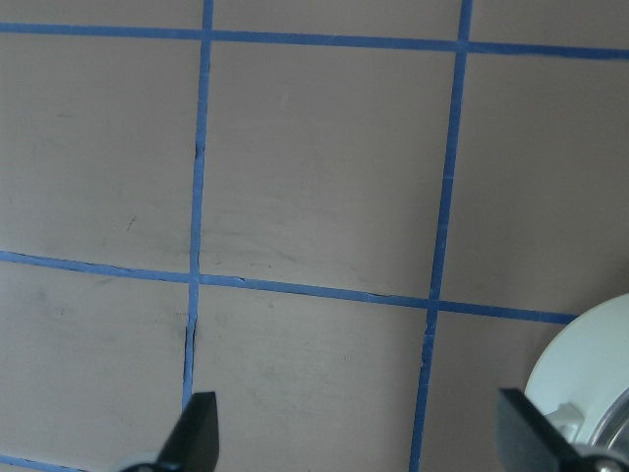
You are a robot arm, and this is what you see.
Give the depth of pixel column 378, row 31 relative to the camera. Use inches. 16.4
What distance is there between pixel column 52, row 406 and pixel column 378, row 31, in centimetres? 52.3
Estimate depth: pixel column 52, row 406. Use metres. 0.504
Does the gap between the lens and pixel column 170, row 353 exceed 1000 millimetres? no
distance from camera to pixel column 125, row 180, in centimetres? 46.5
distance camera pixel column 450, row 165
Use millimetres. 421
